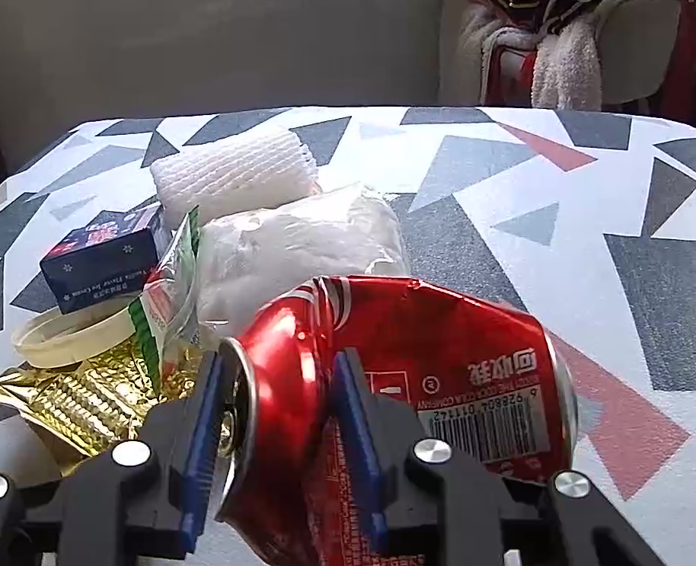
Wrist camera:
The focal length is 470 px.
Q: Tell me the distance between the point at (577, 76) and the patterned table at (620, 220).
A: roughly 58.2 cm
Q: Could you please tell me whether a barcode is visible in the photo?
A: Yes, there is.
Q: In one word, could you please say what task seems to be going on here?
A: Sorting
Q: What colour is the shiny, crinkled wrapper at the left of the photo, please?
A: The shiny, crinkled wrapper is gold.
